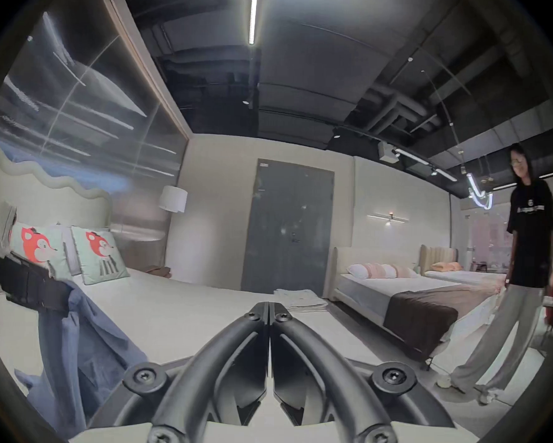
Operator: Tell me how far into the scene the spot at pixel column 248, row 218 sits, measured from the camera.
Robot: 290.2 cm.
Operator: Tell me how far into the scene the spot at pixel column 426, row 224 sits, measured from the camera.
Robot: 335.1 cm.
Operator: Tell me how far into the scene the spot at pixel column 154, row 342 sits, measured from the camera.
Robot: 41.9 cm.
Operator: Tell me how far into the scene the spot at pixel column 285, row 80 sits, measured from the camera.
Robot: 170.5 cm.
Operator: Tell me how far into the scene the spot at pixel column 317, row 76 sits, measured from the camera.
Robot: 157.6 cm.
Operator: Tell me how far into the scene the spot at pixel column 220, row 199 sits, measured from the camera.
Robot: 287.6 cm.
